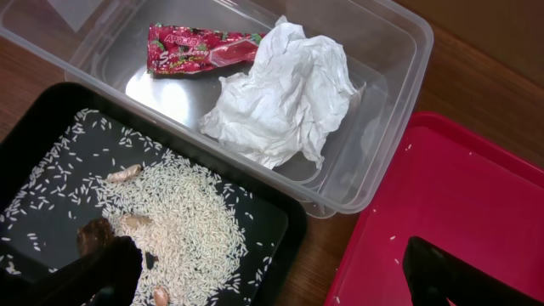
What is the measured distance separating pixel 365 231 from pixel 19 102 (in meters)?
0.39

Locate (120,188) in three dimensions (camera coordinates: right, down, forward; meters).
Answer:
(-0.151, 0.034, 0.273)

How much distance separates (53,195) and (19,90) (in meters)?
0.12

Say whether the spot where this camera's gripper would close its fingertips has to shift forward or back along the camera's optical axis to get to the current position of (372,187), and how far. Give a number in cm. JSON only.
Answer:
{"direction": "forward", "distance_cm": 10.5}

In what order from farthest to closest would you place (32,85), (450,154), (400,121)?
(450,154), (32,85), (400,121)

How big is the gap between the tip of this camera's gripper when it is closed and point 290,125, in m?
0.19

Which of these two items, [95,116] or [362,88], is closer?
[95,116]

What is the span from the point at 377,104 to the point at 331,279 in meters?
0.20

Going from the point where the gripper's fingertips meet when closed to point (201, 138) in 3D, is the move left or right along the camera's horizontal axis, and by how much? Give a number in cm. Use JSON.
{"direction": "left", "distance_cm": 5.1}

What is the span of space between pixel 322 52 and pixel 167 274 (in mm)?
277

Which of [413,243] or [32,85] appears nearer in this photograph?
[413,243]

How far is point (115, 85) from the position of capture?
0.29m

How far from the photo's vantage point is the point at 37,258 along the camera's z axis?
0.25 m

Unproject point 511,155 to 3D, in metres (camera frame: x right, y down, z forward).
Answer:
(0.285, 0.001, 0.325)

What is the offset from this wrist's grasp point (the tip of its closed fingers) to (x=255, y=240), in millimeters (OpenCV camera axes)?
(-16, 55, 185)

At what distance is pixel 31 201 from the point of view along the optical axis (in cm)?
26.1

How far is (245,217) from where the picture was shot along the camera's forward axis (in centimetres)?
28.4

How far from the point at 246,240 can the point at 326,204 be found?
11.7cm

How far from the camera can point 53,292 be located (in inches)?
2.36

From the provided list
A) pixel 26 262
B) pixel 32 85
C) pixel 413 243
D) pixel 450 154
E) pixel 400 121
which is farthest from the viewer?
pixel 450 154

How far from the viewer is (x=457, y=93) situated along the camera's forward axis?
0.35m

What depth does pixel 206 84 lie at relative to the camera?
1.008 feet

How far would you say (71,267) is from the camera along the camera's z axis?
0.229 feet

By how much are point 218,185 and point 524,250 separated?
35.9 cm

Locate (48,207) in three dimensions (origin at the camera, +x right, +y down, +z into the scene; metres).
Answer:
(-0.215, 0.052, 0.261)

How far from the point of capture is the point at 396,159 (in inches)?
12.54

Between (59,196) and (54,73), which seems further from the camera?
(54,73)
